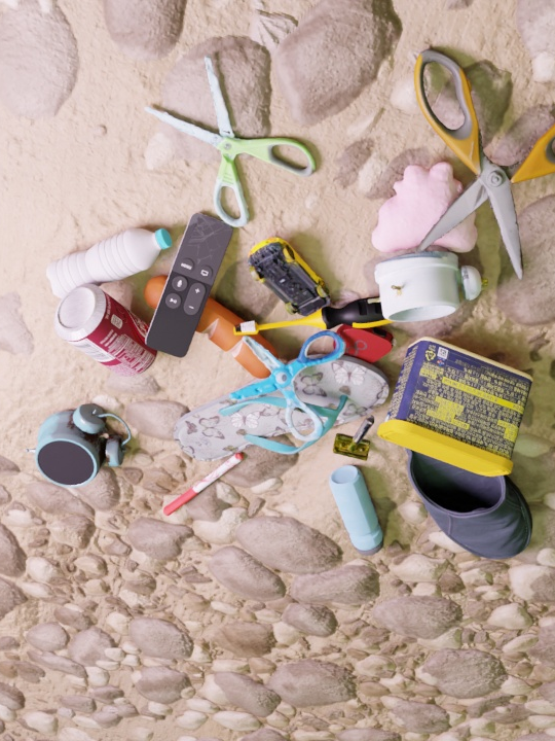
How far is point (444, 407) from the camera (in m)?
0.95
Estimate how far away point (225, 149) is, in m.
0.89
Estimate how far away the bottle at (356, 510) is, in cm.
113.8
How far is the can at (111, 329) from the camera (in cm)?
98.7
